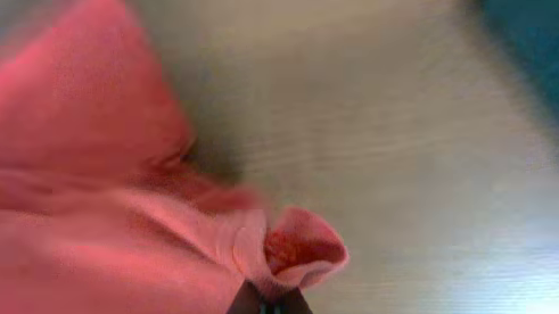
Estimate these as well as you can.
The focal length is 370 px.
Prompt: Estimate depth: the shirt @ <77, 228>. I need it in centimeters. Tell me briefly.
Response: Relative to the camera, the shirt @ <77, 228> sits at a depth of 32.4 cm.

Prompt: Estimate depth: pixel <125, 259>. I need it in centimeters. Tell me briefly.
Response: Relative to the camera, pixel <125, 259> sits at a depth of 31.0 cm.

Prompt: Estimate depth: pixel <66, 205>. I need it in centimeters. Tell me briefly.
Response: Relative to the camera, pixel <66, 205> sits at a depth of 33.1 cm.

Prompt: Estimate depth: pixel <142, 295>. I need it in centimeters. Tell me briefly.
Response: Relative to the camera, pixel <142, 295> sits at a depth of 30.6 cm.

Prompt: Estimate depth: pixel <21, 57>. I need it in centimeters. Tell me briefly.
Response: Relative to the camera, pixel <21, 57> sits at a depth of 35.4 cm.

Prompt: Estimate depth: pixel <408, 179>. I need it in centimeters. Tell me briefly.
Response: Relative to the camera, pixel <408, 179> sits at a depth of 28.3 cm.

